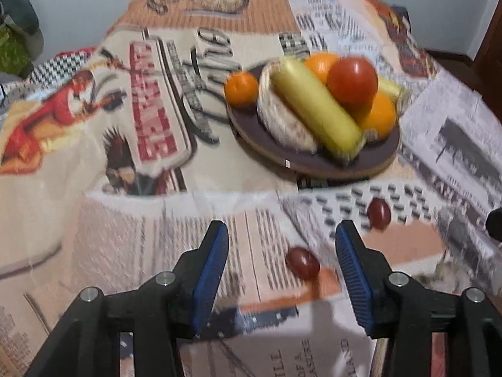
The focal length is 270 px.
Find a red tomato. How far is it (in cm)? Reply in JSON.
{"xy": [352, 80], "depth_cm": 21.6}
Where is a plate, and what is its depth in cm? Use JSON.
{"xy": [376, 155], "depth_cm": 25.9}
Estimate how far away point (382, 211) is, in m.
0.215
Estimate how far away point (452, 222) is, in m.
0.235
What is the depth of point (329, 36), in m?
0.451
